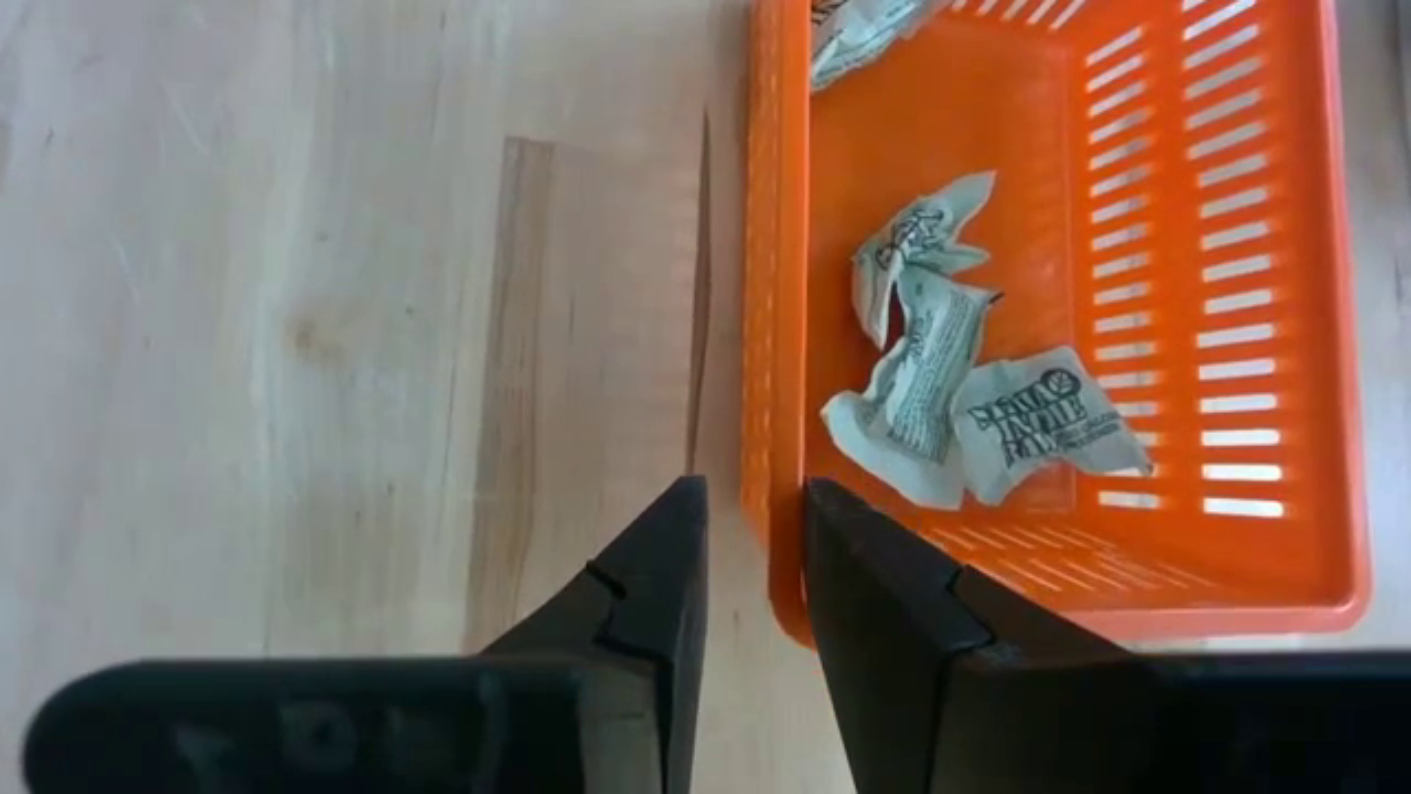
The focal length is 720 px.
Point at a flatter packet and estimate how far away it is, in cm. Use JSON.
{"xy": [1037, 415], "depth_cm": 16.0}
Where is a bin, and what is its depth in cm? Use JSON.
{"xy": [1149, 109], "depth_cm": 16.8}
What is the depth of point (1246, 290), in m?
0.145
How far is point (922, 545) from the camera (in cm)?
8.1
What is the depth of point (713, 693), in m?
0.151
